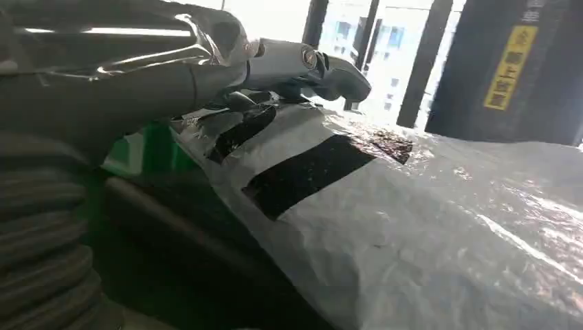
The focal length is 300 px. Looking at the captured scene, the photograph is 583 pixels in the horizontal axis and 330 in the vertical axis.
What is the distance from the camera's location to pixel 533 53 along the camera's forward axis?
0.322 m

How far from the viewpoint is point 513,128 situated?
0.334m

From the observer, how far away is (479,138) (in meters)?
0.352

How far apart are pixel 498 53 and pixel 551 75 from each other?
2.23 inches

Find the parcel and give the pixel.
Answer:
(427, 221)

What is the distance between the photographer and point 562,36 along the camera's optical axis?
12.19 inches

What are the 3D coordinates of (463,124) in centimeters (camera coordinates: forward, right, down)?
(36.0, 20.5, -5.2)

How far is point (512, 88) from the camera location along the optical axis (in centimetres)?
33.3

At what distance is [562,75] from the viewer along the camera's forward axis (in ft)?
1.019

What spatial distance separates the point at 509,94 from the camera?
335 mm

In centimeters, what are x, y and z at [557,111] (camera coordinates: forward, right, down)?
(31.3, 28.1, -5.9)

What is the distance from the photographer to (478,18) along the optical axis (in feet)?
1.149
